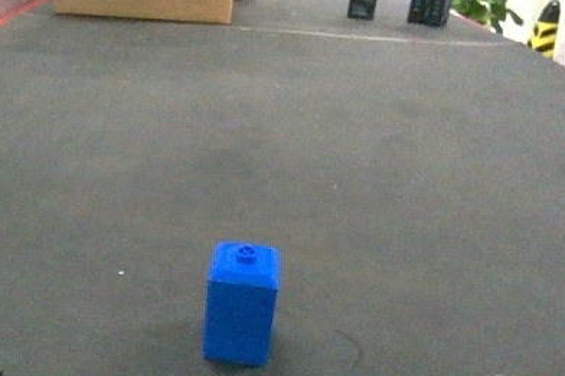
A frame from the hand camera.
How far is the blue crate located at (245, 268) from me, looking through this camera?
Estimated at 37.5 cm.
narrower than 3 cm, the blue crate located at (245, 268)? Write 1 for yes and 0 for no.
0
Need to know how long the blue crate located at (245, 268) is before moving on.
Probably 8.2 cm.
